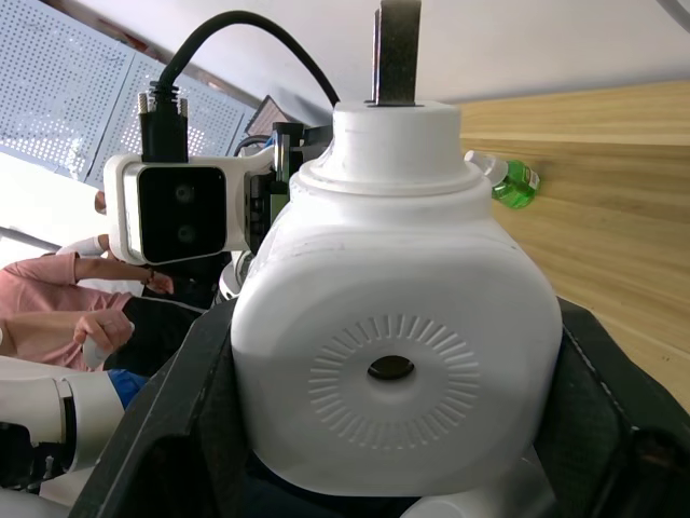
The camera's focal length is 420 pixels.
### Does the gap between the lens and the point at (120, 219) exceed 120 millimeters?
Yes.

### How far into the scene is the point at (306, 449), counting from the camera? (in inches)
3.1 inches.

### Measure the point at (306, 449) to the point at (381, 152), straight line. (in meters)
0.056 meters.

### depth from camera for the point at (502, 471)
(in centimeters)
8.1 centimeters.

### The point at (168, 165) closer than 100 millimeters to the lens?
No.

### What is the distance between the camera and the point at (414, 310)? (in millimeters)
68 millimeters.

